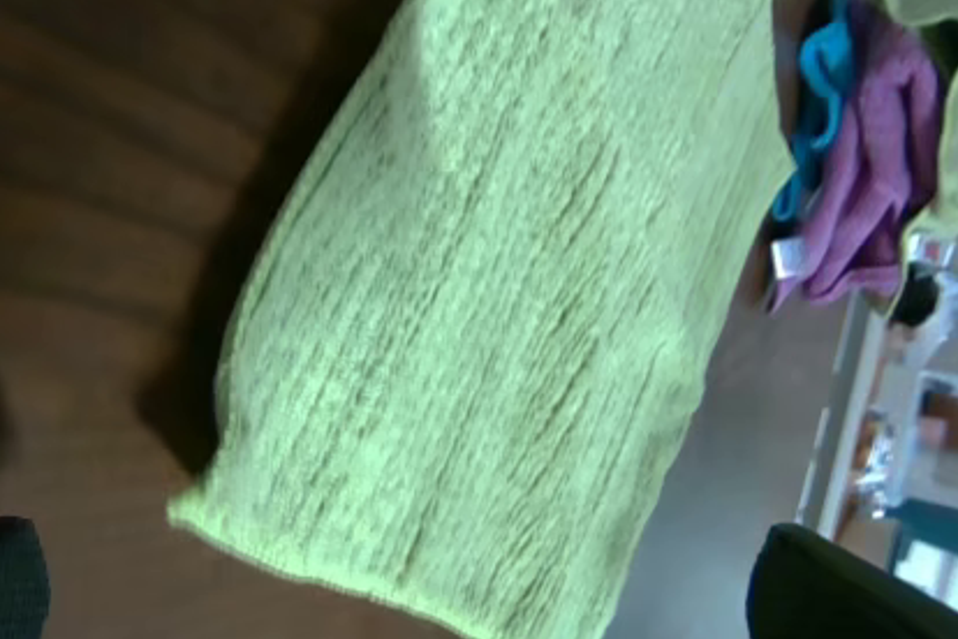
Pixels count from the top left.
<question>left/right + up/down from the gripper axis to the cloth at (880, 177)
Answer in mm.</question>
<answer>Shift 282 millimeters to the right and 57 millimeters down.</answer>
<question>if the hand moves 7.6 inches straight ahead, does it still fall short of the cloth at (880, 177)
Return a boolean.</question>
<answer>true</answer>
